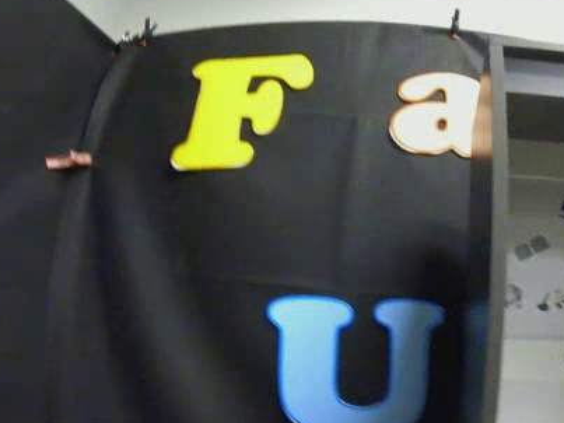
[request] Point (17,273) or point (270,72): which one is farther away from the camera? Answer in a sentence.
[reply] Depth comparison of point (17,273) and point (270,72): the farther is point (270,72).
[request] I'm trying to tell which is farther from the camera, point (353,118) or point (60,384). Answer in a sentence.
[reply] Measured from the camera, the farther of point (353,118) and point (60,384) is point (353,118).
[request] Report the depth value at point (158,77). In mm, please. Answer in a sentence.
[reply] Measured from the camera, point (158,77) is 1047 millimeters away.
